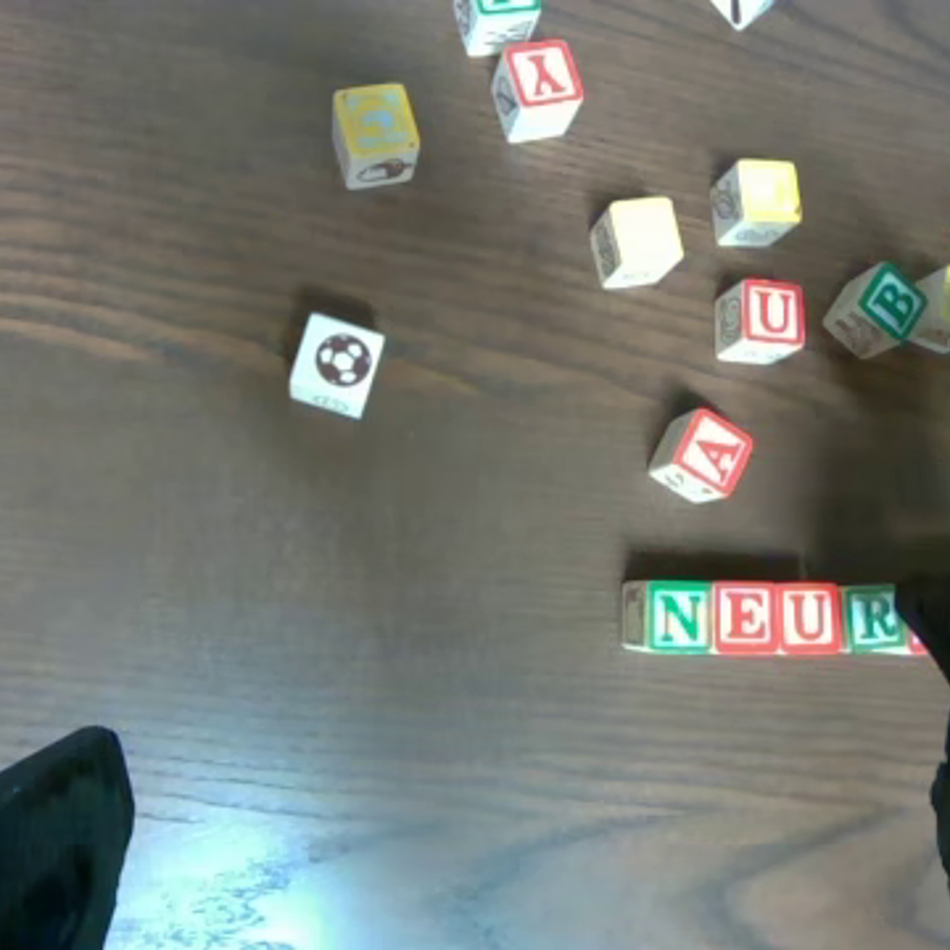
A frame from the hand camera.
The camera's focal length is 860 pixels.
to get centred horizontally in the frame, the red-faced cube at (x=763, y=307) needs to go left.
Measured along the camera's axes, the move that sends the red-faced cube at (x=763, y=307) to where the yellow-faced cube at (x=634, y=236) is comes to 6.0 centimetres to the left, 2.9 centimetres up and 1.1 centimetres back.
